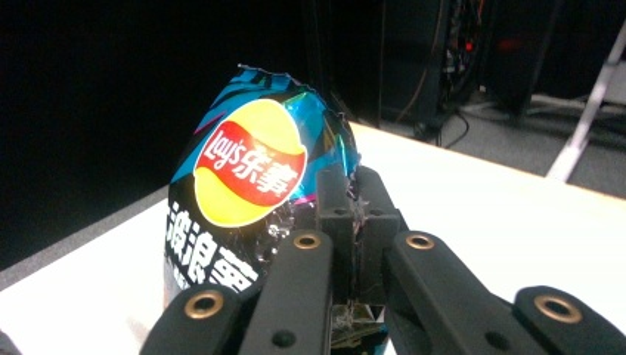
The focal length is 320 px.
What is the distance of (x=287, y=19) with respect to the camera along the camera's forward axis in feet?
4.324

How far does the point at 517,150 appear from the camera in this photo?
1.482 m

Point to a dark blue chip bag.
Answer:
(247, 200)

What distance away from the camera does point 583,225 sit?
29.9 centimetres

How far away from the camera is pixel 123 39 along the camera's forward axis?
38.20 inches

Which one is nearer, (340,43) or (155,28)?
(155,28)

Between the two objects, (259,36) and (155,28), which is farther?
(259,36)

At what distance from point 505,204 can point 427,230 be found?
94 millimetres

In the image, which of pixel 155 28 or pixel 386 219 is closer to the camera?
pixel 386 219

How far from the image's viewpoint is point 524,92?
1375 millimetres

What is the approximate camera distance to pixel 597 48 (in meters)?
1.426

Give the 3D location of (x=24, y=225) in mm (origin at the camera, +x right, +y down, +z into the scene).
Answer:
(-879, 148, 973)

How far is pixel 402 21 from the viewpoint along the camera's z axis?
1232 mm

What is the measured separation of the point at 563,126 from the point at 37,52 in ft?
6.964

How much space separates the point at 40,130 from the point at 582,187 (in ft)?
6.121

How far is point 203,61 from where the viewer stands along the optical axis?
1.158m

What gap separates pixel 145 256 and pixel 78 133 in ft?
2.902

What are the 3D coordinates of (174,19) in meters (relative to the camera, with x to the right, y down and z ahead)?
(-0.452, -0.516, 1.049)
